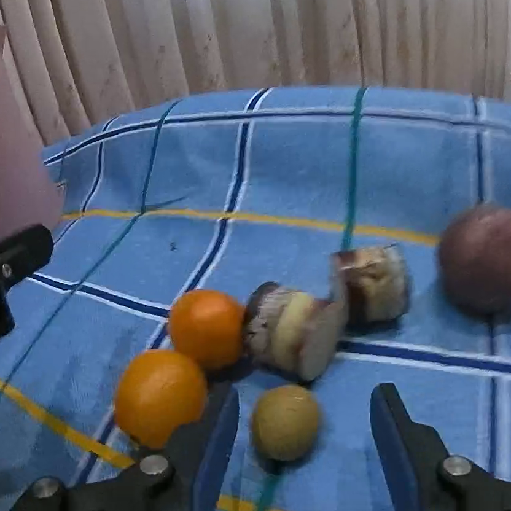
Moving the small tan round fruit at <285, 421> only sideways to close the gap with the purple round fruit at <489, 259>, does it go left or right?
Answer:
right
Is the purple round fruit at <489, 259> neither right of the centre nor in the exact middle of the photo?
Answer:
no
